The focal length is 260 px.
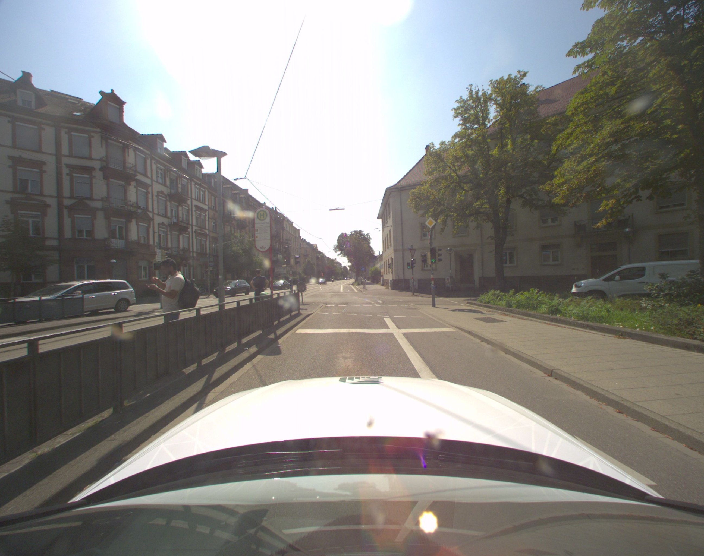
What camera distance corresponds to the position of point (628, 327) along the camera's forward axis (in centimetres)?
572

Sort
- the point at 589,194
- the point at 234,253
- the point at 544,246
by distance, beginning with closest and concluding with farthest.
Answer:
the point at 589,194 < the point at 544,246 < the point at 234,253

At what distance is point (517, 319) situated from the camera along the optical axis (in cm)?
851

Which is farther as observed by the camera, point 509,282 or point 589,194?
point 509,282

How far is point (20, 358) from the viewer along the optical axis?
547 cm

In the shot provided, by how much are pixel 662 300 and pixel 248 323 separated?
9.77 m

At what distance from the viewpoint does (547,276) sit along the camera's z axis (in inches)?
825

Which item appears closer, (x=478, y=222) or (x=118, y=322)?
(x=118, y=322)

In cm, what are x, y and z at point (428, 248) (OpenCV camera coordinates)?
(700, -275, 2580)

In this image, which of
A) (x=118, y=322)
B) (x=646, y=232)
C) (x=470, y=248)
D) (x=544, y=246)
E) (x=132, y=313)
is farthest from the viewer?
(x=470, y=248)

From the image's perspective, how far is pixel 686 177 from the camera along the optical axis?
6.87 meters

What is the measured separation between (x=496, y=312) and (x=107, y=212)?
104 feet

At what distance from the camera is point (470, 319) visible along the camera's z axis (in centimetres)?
905

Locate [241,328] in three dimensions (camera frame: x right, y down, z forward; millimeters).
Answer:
(-2530, 1117, 5778)

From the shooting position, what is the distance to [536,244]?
21373mm

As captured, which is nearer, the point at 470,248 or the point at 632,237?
the point at 632,237

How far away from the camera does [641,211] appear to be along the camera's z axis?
17.5 metres

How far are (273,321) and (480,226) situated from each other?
59.7 ft

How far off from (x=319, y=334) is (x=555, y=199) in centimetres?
846

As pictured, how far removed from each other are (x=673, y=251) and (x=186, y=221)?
153 feet

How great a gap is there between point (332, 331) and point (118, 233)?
29.2 m

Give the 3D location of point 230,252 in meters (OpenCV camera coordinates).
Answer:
(-18.44, -3.46, 38.47)

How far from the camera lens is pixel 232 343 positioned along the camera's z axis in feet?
17.6
